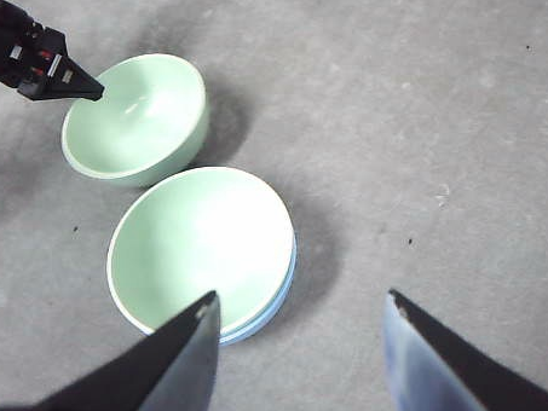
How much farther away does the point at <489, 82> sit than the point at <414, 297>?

8.5 cm farther.

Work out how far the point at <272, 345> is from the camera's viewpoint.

Looks like 42.1 cm.

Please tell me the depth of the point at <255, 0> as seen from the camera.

I'd estimate 62.9 cm.

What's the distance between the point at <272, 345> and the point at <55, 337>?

I get 18.2 cm.

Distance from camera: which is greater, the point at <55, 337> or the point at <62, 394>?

The more distant is the point at <55, 337>.

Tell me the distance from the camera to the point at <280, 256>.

Maybe 41.4 cm.

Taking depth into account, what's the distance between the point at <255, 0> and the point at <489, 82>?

About 28.4 cm apart.

